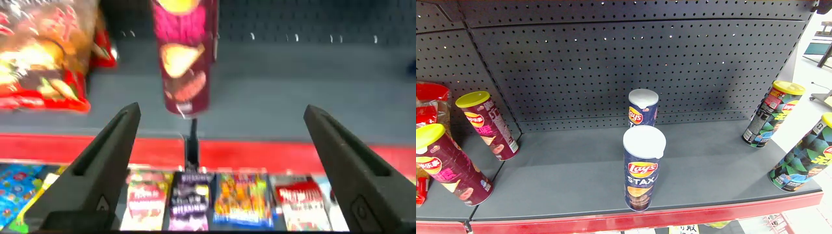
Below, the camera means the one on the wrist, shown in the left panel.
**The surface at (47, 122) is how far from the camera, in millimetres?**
It's roughly 287 millimetres from the lens.

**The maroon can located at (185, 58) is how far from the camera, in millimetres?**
It's roughly 234 millimetres from the lens.

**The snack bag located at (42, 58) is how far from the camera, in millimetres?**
It's roughly 293 millimetres from the lens.

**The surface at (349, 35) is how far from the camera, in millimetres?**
It's roughly 472 millimetres from the lens.

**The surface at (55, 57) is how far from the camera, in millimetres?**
It's roughly 297 millimetres from the lens.

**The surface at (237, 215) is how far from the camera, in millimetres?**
It's roughly 578 millimetres from the lens.

